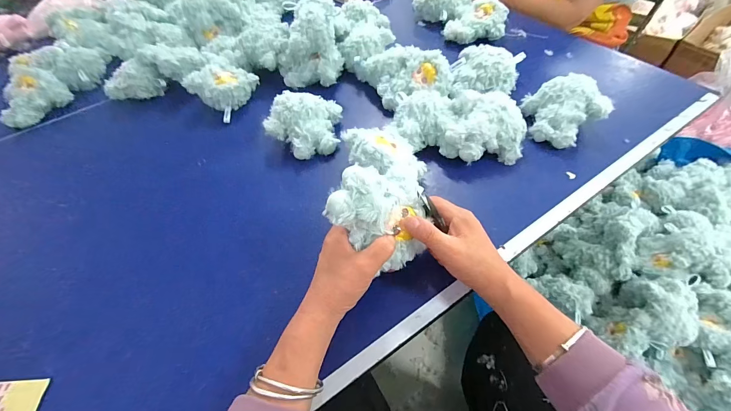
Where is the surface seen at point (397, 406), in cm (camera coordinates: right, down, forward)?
(7.9, 49.2, 78.9)

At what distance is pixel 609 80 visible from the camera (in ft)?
2.088

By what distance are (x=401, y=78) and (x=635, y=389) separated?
1.735ft

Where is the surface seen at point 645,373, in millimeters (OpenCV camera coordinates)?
(246, 148, 284)

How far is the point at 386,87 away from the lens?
0.599m

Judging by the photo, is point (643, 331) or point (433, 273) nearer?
point (433, 273)

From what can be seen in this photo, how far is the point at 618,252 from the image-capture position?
767 mm

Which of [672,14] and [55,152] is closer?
[55,152]

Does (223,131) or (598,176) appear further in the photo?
(223,131)

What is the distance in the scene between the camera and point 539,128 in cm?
52.0

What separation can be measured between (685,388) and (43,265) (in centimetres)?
117.9

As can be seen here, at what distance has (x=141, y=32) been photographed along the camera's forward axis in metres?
0.715

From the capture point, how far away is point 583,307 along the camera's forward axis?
0.745m

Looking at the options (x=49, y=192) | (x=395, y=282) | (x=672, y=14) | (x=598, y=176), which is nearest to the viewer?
(x=395, y=282)

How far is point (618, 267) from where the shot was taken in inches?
29.86

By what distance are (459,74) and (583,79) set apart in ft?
0.652

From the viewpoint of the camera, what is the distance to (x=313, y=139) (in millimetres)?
535

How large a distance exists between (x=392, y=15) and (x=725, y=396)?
3.509 feet

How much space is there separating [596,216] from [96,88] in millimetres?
1331

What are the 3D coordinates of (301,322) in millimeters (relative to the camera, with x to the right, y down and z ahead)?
(-63, 114, 314)

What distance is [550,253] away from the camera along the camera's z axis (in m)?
0.906

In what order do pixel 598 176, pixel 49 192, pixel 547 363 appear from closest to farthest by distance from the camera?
pixel 547 363
pixel 598 176
pixel 49 192

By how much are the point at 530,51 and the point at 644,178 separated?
0.582m
